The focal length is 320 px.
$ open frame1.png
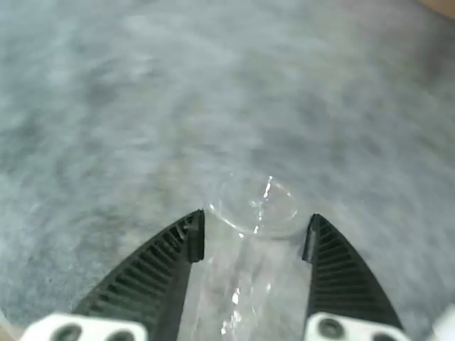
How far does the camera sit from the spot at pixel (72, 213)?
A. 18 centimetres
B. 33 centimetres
A

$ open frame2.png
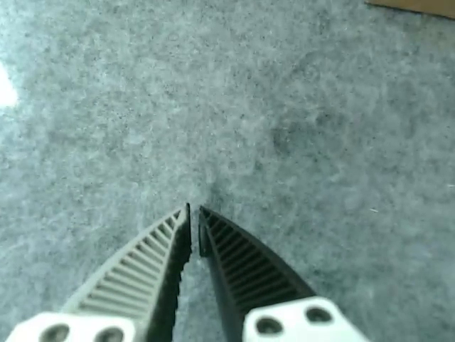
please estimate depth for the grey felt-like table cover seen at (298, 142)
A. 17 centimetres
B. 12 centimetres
A

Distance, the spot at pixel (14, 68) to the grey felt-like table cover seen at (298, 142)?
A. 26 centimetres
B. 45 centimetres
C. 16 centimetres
C

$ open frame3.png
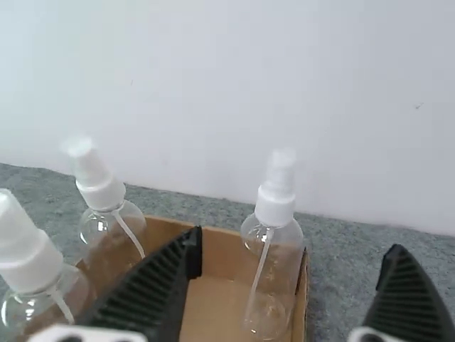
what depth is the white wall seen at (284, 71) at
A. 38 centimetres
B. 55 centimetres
A

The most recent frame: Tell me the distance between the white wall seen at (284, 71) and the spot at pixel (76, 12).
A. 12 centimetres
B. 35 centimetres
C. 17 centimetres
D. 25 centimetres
D

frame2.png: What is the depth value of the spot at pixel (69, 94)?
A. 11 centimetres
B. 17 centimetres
B

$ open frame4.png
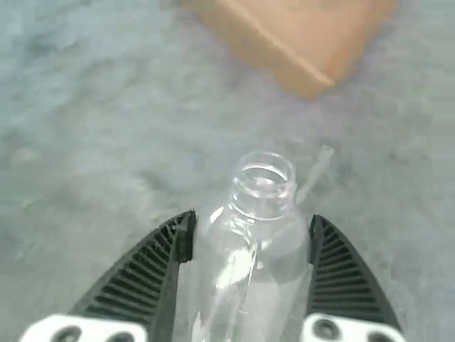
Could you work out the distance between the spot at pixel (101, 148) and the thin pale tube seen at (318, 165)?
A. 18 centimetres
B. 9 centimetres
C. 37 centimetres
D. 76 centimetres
A

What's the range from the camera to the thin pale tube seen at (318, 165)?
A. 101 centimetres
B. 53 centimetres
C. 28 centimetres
C

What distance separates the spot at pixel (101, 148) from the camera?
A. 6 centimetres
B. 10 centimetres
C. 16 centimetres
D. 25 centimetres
D

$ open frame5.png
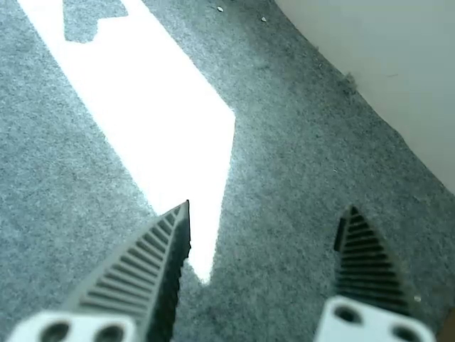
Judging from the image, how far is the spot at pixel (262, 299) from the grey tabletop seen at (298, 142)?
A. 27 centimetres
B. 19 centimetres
B

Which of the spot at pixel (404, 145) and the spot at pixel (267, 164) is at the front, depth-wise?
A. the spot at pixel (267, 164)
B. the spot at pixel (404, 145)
A

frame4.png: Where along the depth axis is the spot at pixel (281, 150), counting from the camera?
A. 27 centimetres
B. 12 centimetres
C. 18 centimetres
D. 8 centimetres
A

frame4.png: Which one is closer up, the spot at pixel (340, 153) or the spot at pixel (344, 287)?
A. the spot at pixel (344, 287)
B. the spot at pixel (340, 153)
A

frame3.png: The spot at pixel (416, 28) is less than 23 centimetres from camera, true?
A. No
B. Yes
A

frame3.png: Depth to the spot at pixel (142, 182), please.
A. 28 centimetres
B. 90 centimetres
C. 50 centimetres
C

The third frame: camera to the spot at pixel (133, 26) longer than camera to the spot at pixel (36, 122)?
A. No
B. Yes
A

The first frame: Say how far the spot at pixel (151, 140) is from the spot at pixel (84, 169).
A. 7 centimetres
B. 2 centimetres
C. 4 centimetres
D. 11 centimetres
C

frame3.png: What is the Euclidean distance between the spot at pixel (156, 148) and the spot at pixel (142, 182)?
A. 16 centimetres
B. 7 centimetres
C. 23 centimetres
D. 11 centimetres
B

